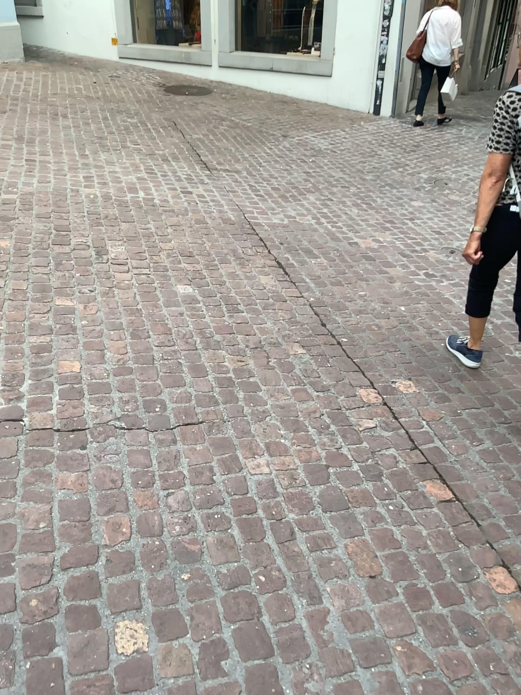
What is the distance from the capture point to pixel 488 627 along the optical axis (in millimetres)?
1650

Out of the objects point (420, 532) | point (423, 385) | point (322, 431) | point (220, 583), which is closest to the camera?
point (220, 583)

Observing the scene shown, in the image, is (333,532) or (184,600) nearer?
(184,600)

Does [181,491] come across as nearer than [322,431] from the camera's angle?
Yes

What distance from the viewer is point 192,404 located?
2.31 metres

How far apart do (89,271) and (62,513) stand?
1.71 meters

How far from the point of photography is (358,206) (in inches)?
190

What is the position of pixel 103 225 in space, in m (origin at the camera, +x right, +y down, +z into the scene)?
(-1.01, -0.74, 3.74)

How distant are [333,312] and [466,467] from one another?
122cm

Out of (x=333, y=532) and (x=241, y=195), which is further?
(x=241, y=195)

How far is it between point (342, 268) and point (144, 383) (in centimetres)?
180

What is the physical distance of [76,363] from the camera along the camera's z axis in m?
2.43

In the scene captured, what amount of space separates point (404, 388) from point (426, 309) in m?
0.89

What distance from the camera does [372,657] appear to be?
4.99 feet

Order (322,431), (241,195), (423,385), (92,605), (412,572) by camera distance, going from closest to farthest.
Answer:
(92,605)
(412,572)
(322,431)
(423,385)
(241,195)

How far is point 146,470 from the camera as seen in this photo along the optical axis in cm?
197

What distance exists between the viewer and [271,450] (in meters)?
2.16

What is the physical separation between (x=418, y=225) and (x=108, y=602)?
3848 millimetres

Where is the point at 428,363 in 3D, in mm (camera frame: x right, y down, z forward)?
(830, 117, 2836)

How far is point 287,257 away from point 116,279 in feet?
3.82

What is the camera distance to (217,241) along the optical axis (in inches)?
150

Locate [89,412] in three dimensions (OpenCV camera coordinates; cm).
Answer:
(-64, 27, 218)

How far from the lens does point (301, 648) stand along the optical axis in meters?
1.51
